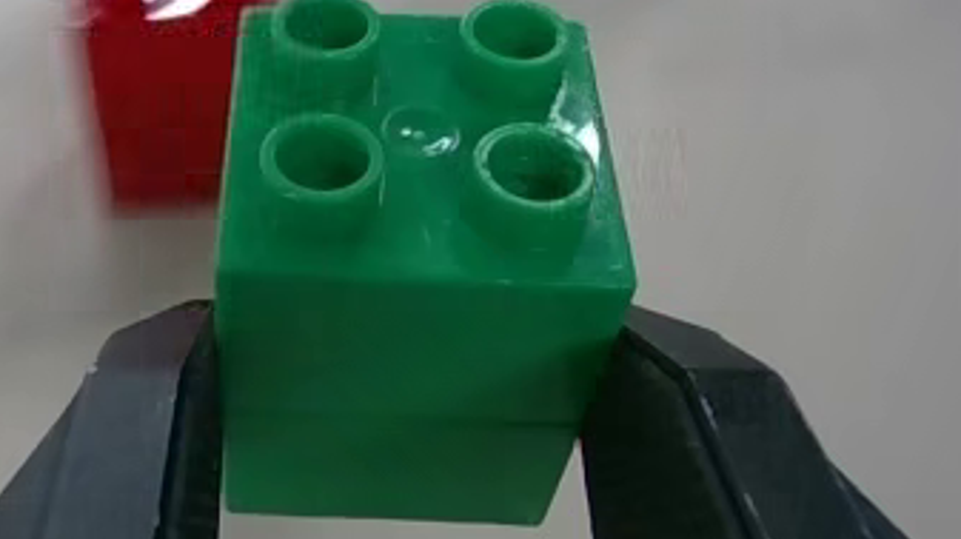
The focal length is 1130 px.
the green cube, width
My estimate is 3.2 cm.
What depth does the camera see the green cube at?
Looks like 8.8 cm.
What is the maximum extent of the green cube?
Maybe 4.7 cm.
